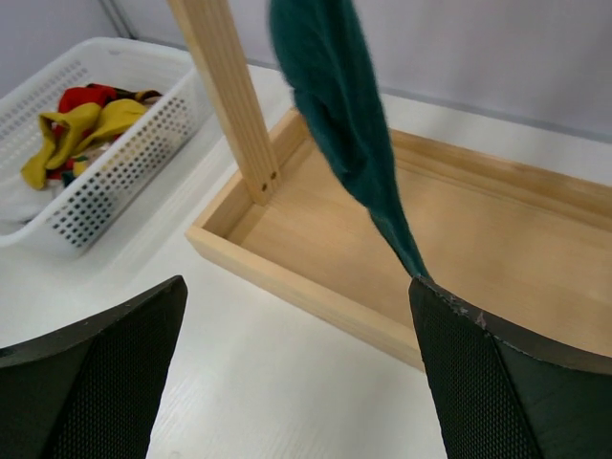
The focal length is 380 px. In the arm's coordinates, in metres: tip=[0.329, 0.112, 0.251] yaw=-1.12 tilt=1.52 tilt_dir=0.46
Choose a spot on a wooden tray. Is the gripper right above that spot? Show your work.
Wooden tray: at (514, 236)
Where the gripper would land: (338, 410)
Error right in the image ~ 0.199 m
Error up in the image ~ 0.163 m
Image right, in the arm's axes = (cos(yaw), sin(yaw)) = (cos(-1.12), sin(-1.12)) = (0.436, -0.900)
Image up, in the arm's axes = (-sin(yaw), cos(yaw)) = (0.900, 0.436)
Move = error right * image right + error up * image up = 0.199 * (0.436, -0.900) + 0.163 * (0.900, 0.436) = (0.233, -0.108) m
New position = tip + move = (0.329, 0.112) + (0.233, -0.108) = (0.562, 0.004) m
Distance to move = sqrt(0.233**2 + (-0.108)**2) = 0.257 m
Lined up (within 0.02 m)? 0.257 >= 0.02, so no
